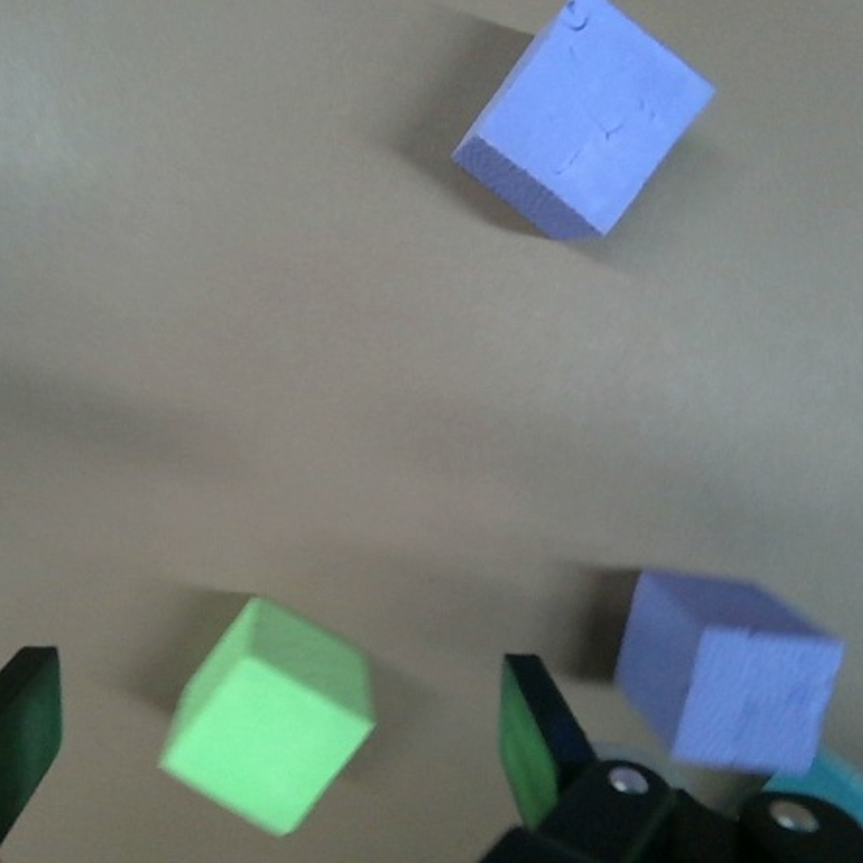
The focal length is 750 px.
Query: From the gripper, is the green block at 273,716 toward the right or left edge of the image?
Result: left
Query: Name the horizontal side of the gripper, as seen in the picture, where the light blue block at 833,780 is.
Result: right
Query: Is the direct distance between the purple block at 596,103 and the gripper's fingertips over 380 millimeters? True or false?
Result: False.
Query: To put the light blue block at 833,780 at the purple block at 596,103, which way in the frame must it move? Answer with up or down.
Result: up
